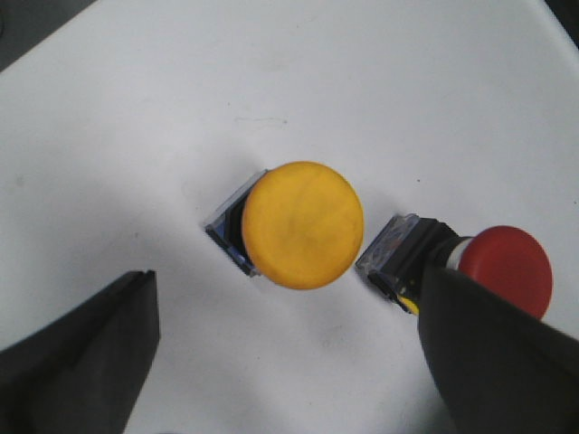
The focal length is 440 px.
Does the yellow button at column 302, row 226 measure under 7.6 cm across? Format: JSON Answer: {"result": true}
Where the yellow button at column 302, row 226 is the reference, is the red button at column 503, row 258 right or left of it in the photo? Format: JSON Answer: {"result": "right"}
